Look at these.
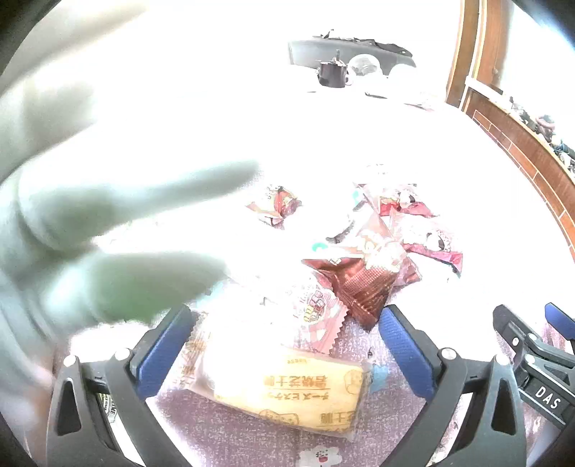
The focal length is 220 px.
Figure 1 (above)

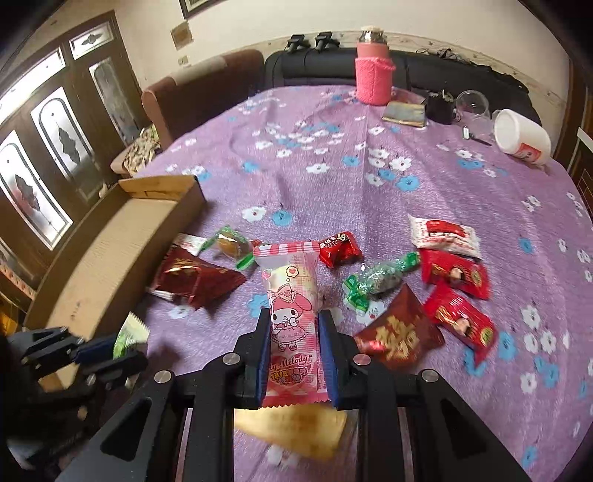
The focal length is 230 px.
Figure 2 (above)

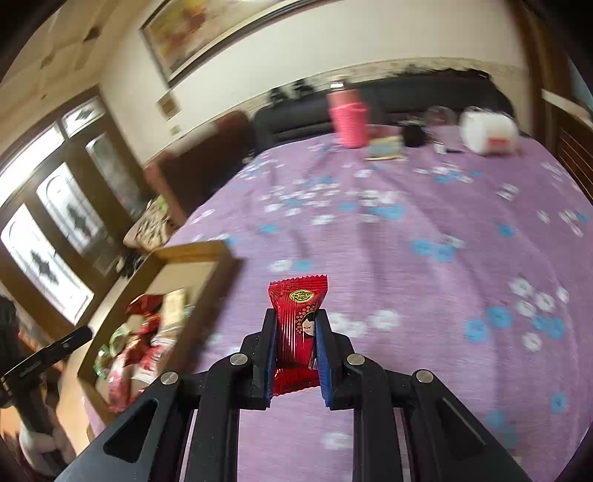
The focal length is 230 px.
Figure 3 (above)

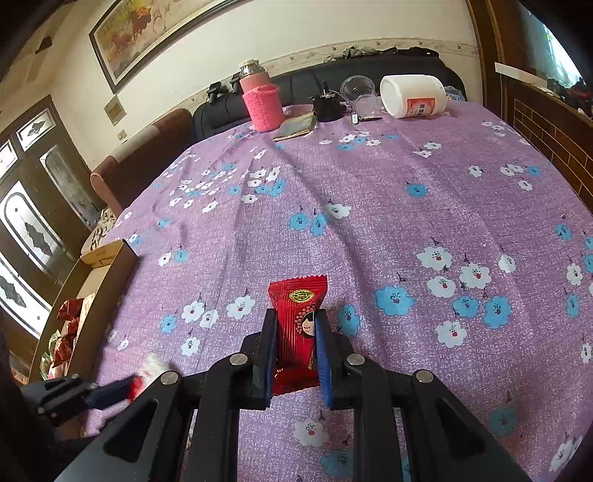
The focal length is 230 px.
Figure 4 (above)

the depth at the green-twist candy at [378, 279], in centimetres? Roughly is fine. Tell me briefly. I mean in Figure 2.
15 cm.
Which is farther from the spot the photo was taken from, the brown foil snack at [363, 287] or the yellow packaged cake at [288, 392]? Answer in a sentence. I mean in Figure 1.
It would be the brown foil snack.
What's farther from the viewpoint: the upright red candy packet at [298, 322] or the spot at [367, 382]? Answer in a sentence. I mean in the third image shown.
The more distant is the upright red candy packet at [298, 322].
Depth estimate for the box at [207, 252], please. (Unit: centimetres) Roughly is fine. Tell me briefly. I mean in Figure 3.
Estimated at 34 cm.
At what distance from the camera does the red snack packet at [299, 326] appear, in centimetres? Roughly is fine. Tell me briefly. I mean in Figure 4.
Estimated at 11 cm.
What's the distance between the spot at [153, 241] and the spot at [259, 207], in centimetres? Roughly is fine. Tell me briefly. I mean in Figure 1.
Around 8 cm.
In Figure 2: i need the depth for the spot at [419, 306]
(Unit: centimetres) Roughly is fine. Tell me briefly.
Looks like 13 cm.
